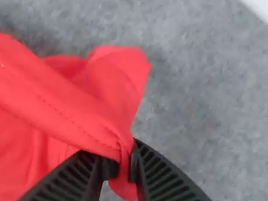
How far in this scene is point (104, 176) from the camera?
4.68 inches

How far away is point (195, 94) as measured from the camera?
1.024ft

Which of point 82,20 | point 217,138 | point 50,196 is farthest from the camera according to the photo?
point 217,138

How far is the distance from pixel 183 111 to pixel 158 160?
0.196 metres

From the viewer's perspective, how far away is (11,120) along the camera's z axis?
228mm

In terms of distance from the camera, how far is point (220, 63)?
12.70 inches

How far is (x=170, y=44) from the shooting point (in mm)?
302

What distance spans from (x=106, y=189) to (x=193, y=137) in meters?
0.108

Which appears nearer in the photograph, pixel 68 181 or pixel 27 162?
pixel 68 181

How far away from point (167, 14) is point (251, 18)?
11.3cm

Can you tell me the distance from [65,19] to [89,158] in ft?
0.610

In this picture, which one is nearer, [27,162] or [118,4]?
[27,162]

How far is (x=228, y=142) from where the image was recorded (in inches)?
12.79

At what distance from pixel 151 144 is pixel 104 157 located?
0.581 ft

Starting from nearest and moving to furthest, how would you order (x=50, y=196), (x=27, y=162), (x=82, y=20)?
(x=50, y=196)
(x=27, y=162)
(x=82, y=20)

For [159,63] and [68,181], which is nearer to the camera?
[68,181]

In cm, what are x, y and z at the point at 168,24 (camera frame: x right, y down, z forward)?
(3.7, -8.2, 30.2)

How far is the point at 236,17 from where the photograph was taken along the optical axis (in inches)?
13.01

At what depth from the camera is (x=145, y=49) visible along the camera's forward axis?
11.52 inches

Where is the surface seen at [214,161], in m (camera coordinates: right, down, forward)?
(0.090, 0.070, 0.318)

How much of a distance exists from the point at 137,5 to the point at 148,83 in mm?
82

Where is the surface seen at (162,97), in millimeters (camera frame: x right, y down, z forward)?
(31, -3, 299)

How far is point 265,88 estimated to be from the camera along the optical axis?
0.343m
